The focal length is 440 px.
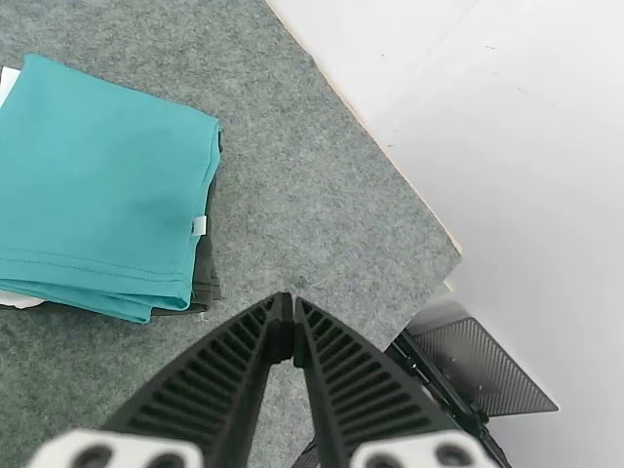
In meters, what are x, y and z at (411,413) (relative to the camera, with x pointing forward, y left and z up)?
(0.085, -0.017, -0.035)

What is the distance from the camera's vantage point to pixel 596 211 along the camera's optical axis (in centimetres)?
68.9

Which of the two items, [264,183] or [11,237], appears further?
[264,183]

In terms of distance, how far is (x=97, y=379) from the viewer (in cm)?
30.5

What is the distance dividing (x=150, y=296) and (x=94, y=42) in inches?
10.06

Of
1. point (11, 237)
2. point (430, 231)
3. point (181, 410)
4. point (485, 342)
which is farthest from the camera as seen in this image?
point (485, 342)

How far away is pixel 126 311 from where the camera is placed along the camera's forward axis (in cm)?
28.4

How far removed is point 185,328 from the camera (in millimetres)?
346

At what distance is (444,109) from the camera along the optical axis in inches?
29.24

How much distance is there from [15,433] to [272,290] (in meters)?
0.204

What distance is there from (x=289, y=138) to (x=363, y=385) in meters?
0.394

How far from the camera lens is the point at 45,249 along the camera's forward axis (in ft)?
0.879

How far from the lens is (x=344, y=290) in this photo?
1.410 ft

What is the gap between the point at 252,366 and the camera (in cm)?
10.2

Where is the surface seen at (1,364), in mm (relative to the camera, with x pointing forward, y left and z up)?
(283, 207, -84)

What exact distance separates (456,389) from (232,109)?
3.254 ft

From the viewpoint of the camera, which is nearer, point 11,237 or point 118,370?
point 11,237
